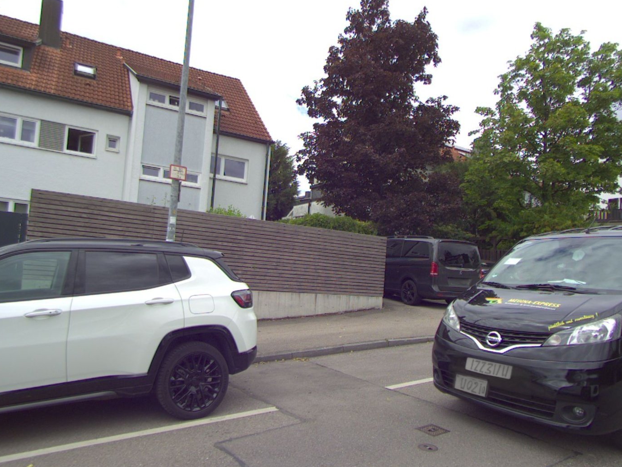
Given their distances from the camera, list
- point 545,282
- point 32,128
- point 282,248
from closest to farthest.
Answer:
point 545,282 → point 282,248 → point 32,128

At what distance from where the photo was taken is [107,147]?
1591cm

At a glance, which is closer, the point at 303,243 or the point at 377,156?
the point at 303,243

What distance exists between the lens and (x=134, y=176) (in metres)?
15.1

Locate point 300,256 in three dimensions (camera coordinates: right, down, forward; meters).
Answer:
(-0.27, 0.53, 10.61)

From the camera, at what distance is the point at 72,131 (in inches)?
702

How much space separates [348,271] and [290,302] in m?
1.87

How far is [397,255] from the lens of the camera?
43.9 feet

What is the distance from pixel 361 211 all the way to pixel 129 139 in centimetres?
1039

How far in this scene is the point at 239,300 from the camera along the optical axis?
175 inches

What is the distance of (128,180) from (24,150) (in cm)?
360

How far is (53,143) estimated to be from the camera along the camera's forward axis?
15.0m

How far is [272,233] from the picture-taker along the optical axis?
10.1 metres

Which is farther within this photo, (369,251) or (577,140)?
(577,140)

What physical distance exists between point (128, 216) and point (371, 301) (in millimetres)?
6458

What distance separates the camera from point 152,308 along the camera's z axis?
3899 mm

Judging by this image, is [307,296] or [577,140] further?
[577,140]

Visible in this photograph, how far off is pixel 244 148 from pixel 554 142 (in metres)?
12.1

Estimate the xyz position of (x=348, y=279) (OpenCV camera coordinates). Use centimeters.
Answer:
(93, 113, 1137)

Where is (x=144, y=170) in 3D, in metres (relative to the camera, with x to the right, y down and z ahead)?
(-6.56, -2.38, 17.18)

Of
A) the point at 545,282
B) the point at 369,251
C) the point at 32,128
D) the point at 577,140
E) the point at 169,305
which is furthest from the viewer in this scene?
the point at 577,140

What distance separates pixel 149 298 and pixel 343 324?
5.70m

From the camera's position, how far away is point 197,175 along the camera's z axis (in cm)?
1627
